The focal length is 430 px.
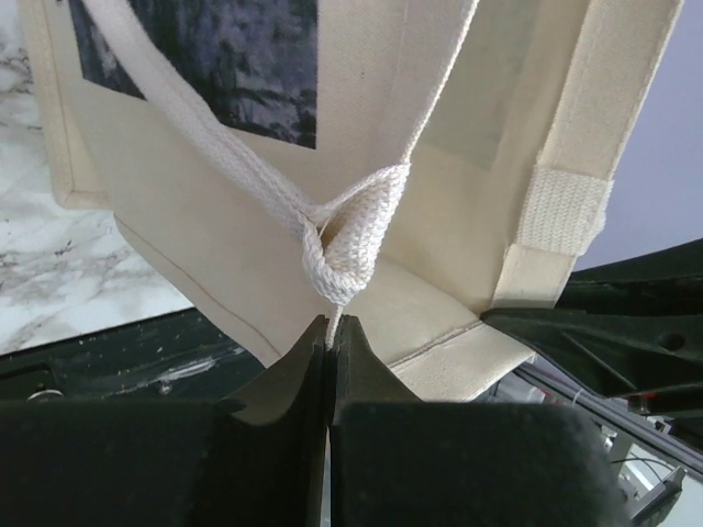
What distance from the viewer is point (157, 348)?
1.313 feet

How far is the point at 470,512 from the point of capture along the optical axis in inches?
1.11

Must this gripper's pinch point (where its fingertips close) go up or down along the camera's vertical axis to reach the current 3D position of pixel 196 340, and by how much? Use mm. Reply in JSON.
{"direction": "down", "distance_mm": 52}

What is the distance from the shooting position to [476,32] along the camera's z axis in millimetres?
194

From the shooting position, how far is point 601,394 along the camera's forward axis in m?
0.226

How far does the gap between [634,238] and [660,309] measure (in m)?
0.616

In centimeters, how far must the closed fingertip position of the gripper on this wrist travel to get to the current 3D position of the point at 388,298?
9.1

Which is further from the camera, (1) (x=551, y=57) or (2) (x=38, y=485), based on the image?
(1) (x=551, y=57)

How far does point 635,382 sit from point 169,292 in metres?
0.356

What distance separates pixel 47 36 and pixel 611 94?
0.277 meters

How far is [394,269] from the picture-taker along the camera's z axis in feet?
0.879

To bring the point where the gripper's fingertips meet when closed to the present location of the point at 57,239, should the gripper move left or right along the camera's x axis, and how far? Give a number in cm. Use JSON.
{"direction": "left", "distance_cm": 21.2}

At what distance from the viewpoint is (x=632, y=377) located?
0.211m

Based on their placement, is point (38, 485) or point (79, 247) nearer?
point (38, 485)

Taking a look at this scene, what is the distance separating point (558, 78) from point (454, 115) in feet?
0.175

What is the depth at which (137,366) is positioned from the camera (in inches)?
15.47

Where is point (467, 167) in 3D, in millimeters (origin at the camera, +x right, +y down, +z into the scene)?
(57, -52, 220)

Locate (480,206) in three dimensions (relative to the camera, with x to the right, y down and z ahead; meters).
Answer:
(0.064, -0.032, 0.221)

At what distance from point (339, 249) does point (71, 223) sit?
0.295 metres

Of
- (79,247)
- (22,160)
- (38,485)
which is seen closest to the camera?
(38,485)

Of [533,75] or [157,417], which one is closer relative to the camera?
[157,417]

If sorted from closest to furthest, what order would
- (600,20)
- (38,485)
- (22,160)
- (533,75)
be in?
(38,485)
(600,20)
(533,75)
(22,160)

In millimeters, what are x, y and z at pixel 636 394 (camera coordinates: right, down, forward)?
(139, 62, 211)

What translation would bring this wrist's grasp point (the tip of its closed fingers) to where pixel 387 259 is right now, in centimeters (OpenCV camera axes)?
(2.8, -2.5, 12.9)

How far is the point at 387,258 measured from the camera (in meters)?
0.280

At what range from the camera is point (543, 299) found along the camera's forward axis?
0.218m

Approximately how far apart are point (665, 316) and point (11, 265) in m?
0.396
